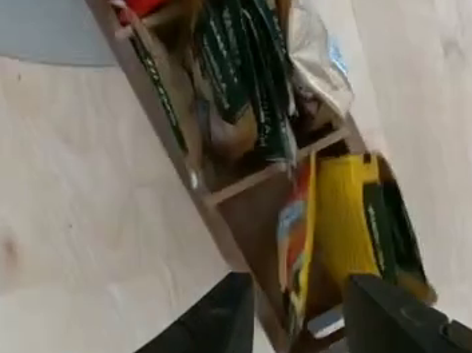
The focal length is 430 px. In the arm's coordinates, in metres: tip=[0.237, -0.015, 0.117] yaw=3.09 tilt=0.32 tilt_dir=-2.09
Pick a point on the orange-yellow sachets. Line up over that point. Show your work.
Orange-yellow sachets: at (355, 238)
Going straight down, the gripper lands at: (242, 224)
Gap right in the image ~ 0.032 m
Gap up in the image ~ 0.003 m
Image right, in the arm's axes = (cos(yaw), sin(yaw)) = (cos(3.09), sin(3.09)) = (-0.999, 0.052)
Image up, in the arm's axes = (-sin(yaw), cos(yaw)) = (-0.052, -0.999)
Move = gap right * image right + gap up * image up = 0.032 * (-0.999, 0.052) + 0.003 * (-0.052, -0.999) = (-0.032, -0.001) m
Target = tip + move = (0.237, -0.015) + (-0.032, -0.001) = (0.205, -0.016) m
Length of the move = sqrt((-0.032)**2 + (-0.001)**2) = 0.032 m
Lined up before the move (within 0.02 m)? 0.032 >= 0.02, so no
